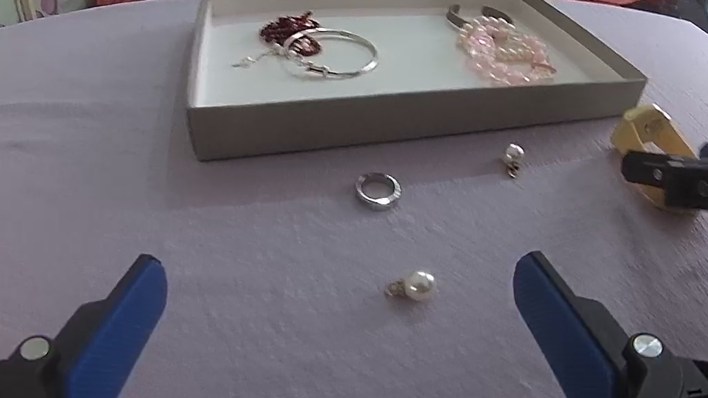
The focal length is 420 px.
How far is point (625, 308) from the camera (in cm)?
15.5
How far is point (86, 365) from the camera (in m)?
0.062
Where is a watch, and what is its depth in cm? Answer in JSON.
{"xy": [649, 134], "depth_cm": 23.5}
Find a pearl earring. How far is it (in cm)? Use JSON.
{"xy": [512, 158], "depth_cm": 22.5}
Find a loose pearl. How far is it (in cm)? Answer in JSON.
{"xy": [416, 285], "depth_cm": 16.1}
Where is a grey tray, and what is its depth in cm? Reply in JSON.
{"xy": [412, 113], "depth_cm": 22.7}
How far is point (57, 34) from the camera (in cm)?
35.0
